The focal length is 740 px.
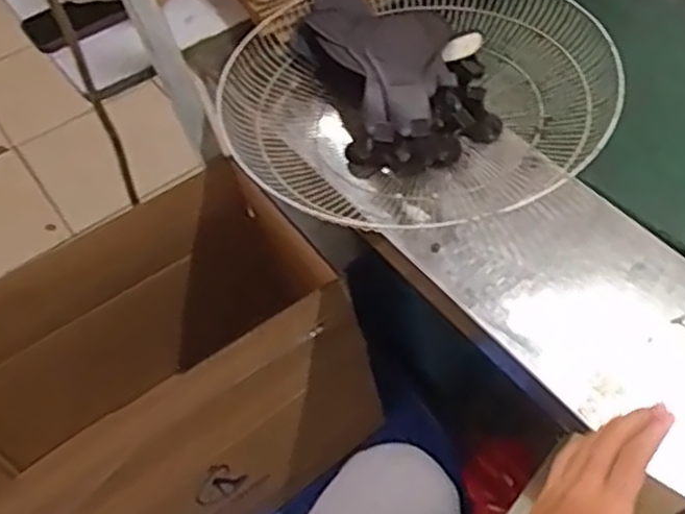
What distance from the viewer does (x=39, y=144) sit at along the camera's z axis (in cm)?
216.0

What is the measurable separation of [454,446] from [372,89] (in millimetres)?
606

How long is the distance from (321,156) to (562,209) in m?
0.285

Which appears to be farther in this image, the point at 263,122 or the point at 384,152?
the point at 263,122

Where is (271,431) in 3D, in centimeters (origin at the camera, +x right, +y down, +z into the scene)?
(-7.6, 20.5, 99.9)

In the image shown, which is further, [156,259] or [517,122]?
[156,259]

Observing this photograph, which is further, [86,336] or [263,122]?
[86,336]

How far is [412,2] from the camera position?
3.117 ft

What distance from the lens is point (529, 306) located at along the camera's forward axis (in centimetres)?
70.0

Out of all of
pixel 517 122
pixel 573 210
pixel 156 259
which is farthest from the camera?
pixel 156 259

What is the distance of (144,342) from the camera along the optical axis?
120.8 cm

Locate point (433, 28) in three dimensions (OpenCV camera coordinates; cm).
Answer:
(10.7, -27.5, 87.1)

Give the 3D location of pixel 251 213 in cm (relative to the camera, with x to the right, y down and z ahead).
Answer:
(-12.6, -7.0, 116.3)

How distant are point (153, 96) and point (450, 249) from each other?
458 mm

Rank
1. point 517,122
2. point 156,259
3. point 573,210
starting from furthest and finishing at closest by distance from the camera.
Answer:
point 156,259 > point 517,122 > point 573,210

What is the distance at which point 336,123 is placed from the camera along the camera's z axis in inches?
34.88

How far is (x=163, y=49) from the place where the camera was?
36.78 inches

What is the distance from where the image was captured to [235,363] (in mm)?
893

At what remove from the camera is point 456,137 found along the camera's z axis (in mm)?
804

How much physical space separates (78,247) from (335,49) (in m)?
0.423

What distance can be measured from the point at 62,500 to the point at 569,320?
0.547 meters

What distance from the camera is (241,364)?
2.939ft

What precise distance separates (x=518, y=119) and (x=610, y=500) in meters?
0.472
